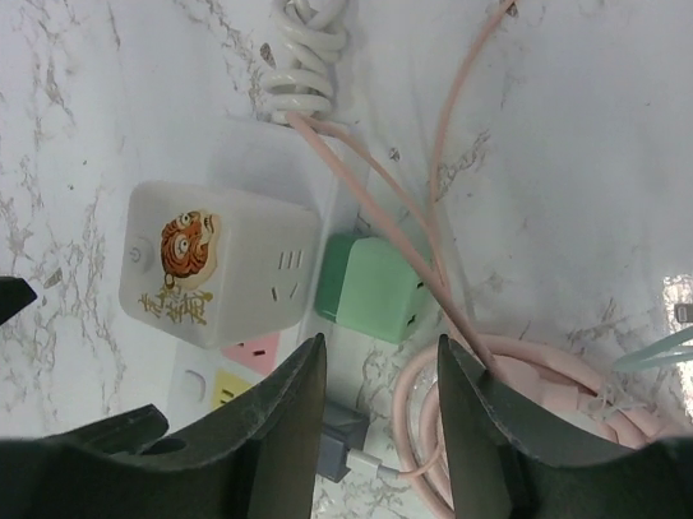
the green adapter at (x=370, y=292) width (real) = 1.9 inches
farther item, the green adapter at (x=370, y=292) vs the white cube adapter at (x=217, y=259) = The green adapter
